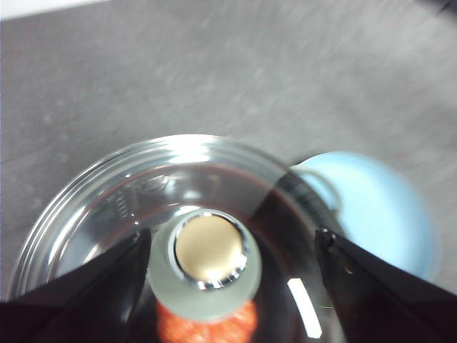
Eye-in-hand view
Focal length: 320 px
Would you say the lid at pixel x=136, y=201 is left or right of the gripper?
left

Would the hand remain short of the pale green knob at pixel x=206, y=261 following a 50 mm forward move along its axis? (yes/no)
No.

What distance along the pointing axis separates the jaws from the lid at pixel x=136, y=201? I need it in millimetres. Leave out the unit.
129

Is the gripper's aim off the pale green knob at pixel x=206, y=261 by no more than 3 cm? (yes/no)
No.

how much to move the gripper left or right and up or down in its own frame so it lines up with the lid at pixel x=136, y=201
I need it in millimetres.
81 left / 45 down

